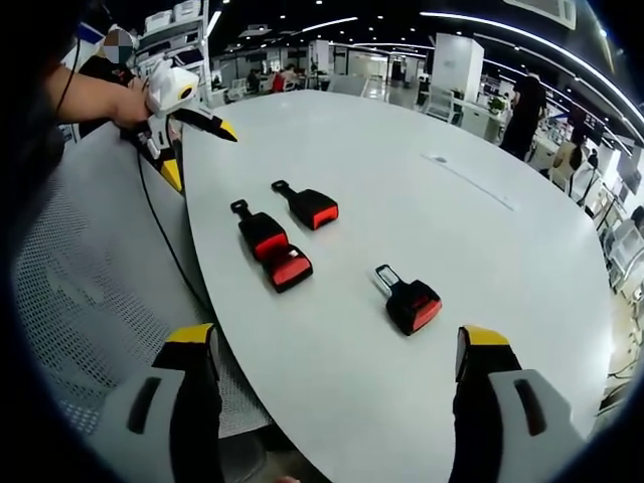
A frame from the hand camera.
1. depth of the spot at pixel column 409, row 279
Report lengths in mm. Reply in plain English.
From the viewpoint of this photo, the spot at pixel column 409, row 279 is 261 millimeters away.
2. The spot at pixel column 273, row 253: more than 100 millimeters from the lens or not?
Yes.
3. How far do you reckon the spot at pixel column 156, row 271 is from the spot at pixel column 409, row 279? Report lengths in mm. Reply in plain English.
The vector from the spot at pixel column 156, row 271 to the spot at pixel column 409, row 279 has a length of 358 millimeters.
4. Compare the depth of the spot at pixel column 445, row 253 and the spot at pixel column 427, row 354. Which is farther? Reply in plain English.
Of the spot at pixel column 445, row 253 and the spot at pixel column 427, row 354, the one farther from the camera is the spot at pixel column 445, row 253.
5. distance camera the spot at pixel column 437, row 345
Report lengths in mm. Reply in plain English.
From the viewpoint of this photo, the spot at pixel column 437, row 345 is 197 millimeters away.
